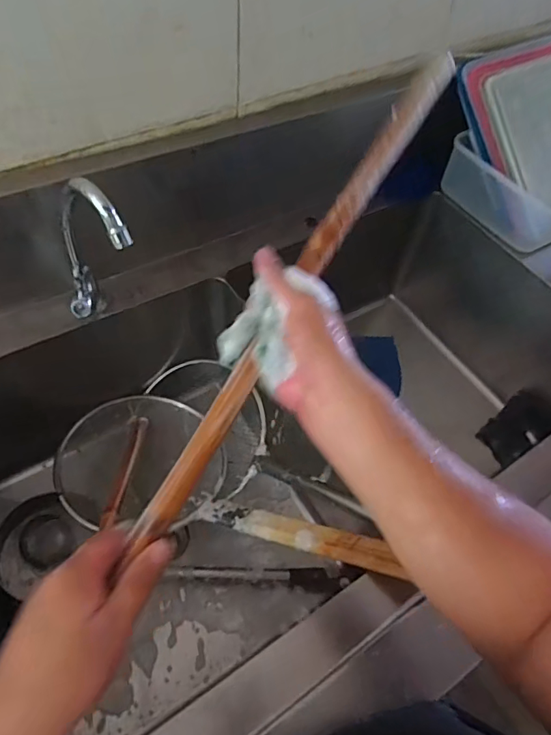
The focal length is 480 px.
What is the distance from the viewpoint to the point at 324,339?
37.7 centimetres

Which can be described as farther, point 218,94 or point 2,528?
point 2,528

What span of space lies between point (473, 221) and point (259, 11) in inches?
19.82

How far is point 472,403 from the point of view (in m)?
1.04

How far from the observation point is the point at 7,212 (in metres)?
0.59

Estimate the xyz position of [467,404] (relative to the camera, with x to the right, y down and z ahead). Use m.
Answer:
(0.417, 0.080, 1.050)

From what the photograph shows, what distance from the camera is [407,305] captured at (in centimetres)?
111.6

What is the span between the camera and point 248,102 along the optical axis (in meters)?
0.69

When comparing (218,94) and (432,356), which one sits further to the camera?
(432,356)

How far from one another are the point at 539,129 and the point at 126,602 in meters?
0.95

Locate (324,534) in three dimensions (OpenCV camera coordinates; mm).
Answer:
(59, 200, 578)

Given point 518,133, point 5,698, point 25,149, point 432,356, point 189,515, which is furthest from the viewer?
point 432,356

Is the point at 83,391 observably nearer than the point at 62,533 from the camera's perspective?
No

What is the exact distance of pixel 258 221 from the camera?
2.924 feet

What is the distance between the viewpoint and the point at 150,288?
71.9cm

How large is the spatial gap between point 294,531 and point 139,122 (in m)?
0.57

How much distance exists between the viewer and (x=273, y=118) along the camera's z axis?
68.5 centimetres

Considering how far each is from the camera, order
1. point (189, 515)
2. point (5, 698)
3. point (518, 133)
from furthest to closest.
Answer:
point (518, 133)
point (189, 515)
point (5, 698)

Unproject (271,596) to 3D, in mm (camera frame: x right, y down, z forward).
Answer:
(-6, 367, 776)

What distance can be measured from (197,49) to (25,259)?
0.35 m

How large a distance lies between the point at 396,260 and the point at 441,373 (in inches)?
10.56

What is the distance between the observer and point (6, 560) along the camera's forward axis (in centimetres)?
73.8

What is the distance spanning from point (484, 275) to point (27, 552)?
92.3cm
